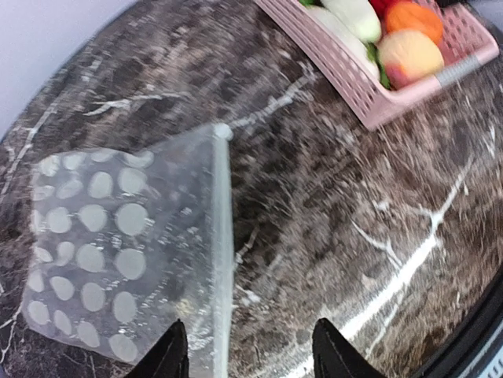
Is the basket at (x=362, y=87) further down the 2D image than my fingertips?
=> No.
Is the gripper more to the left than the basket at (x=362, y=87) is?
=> yes
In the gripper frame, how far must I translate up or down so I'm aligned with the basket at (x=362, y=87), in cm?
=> Moving 8.4 cm up aligns it.
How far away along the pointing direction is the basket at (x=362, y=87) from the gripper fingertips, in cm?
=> 18.1 cm or so.
